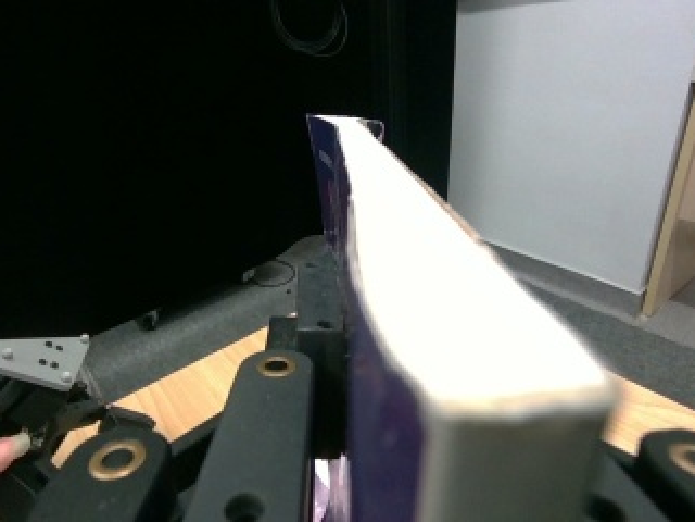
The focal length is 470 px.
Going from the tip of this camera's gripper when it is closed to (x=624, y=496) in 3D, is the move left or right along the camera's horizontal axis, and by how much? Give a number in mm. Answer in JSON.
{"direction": "right", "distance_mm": 32}

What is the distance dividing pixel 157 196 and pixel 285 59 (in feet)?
1.836

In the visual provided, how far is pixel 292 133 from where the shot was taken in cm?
152.8

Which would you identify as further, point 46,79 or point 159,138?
point 159,138

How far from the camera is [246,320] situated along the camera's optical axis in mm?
1587

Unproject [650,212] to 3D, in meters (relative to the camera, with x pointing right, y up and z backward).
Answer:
(0.831, 0.134, -1.345)

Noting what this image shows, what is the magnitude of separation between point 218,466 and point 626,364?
4.835 ft

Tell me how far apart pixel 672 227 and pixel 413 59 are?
85.5cm

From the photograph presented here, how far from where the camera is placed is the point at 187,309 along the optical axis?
1.675 metres

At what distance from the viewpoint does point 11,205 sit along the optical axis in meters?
1.056

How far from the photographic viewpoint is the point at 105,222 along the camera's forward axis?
1229mm

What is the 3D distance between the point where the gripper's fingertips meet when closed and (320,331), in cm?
2.1

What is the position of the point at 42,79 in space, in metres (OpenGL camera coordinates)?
(-0.682, 0.406, -1.004)

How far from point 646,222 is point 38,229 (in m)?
1.621

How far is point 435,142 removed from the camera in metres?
1.488

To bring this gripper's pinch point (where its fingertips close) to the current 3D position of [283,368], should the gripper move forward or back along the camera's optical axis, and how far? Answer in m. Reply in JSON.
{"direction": "back", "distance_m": 0.032}

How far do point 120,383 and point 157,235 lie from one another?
44.9 cm

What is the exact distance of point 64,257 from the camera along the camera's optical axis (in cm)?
118.7

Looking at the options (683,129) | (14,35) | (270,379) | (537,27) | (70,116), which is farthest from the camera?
(537,27)

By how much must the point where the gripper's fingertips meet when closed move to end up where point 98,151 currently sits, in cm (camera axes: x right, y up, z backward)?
(-62.9, 28.5, -103.3)

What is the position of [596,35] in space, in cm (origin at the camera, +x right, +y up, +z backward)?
(65.3, 59.2, -127.9)

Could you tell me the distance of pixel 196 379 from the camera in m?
0.484

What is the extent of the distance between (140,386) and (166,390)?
98.5 cm

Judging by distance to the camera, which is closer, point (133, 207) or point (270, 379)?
point (270, 379)

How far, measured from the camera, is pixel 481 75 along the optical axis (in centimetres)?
157.1

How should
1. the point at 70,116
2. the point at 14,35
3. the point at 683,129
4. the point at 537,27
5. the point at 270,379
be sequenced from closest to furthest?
the point at 270,379 < the point at 14,35 < the point at 70,116 < the point at 683,129 < the point at 537,27

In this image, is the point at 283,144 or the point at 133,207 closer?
the point at 133,207
